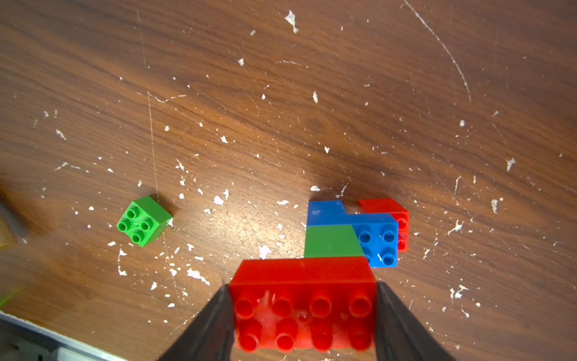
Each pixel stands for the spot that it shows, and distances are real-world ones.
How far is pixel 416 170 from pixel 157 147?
24.6cm

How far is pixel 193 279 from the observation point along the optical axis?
220 millimetres

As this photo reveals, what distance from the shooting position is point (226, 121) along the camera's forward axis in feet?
0.615

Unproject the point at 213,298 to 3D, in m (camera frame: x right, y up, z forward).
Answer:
(-0.035, -0.045, 0.084)

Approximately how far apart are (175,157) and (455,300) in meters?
0.310

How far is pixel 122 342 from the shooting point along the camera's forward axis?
0.242 meters

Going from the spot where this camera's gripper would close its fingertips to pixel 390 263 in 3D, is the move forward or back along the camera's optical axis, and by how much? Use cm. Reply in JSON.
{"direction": "forward", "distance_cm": 4.5}

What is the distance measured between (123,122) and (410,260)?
30.6 cm

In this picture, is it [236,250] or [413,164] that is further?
[236,250]

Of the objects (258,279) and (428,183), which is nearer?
(258,279)

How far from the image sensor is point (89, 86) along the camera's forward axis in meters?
0.190

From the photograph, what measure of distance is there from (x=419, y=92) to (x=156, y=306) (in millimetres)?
339

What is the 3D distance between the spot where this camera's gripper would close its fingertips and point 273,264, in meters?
0.019

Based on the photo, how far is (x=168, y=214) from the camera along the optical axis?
0.206 metres

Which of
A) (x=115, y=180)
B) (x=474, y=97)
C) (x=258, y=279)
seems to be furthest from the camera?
(x=115, y=180)

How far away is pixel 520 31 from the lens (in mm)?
159

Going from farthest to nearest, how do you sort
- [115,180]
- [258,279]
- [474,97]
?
1. [115,180]
2. [474,97]
3. [258,279]

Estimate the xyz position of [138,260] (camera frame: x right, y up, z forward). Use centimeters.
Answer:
(-17.4, -8.0, 22.0)

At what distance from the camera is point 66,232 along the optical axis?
21.9 cm

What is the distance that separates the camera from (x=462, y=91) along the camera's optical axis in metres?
0.170

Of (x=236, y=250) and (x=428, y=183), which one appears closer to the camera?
(x=428, y=183)

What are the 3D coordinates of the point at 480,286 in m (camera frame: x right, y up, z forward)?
(0.181, -0.097, 0.200)

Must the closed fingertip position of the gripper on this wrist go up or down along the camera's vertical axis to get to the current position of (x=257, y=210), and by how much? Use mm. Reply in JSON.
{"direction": "up", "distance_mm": 24}

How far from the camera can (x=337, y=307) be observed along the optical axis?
0.268ft

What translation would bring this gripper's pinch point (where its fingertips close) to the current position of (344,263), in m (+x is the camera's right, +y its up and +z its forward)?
(0.021, 0.016, -0.003)

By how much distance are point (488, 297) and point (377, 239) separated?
0.165 meters

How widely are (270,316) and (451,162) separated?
0.190 meters
